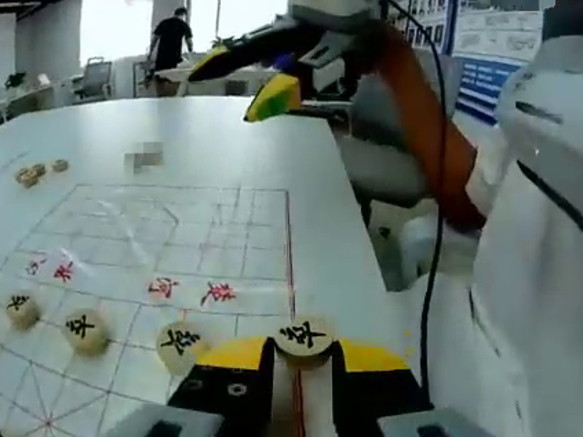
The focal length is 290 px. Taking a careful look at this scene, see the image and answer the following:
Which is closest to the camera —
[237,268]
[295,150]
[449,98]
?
[237,268]

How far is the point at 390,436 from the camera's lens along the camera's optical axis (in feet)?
0.159

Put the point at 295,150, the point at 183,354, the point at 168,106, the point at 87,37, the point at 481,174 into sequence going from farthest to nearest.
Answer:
1. the point at 87,37
2. the point at 168,106
3. the point at 295,150
4. the point at 481,174
5. the point at 183,354

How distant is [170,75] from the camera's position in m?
1.969

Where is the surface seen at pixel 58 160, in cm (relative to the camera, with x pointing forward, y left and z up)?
(31.0, 33.1, 7.8)

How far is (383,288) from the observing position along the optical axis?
0.186 m

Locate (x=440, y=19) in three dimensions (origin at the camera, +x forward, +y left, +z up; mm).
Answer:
(1961, -1373, 1812)

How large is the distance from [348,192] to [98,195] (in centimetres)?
26.9

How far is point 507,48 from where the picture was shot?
118.0 cm

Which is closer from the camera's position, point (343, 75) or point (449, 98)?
point (343, 75)

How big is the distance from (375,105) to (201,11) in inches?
160.04

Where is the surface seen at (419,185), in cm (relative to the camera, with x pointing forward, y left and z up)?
(89.3, -42.3, 10.6)

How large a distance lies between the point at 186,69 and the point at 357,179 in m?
1.813

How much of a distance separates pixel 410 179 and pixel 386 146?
0.345m

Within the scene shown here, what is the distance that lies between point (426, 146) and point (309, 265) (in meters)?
0.230

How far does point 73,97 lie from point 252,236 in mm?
4468

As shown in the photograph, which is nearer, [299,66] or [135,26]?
[299,66]

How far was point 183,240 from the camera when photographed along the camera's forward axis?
8.38 inches

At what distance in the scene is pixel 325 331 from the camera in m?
0.121

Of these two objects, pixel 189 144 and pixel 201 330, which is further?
pixel 189 144

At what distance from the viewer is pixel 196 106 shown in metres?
0.633

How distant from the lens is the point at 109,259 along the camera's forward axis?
0.184 meters

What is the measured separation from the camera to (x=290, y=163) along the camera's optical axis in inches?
14.20
